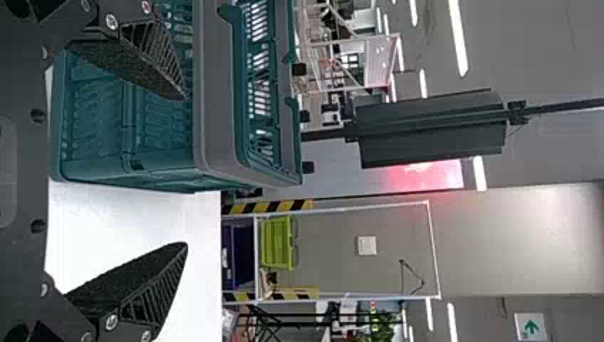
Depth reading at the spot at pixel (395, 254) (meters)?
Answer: 2.18
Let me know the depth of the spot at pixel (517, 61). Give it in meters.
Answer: 3.02
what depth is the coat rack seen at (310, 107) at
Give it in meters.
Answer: not in the image
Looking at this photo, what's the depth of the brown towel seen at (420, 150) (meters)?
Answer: no brown towel visible
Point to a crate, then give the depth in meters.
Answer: (214, 91), 0.31 m
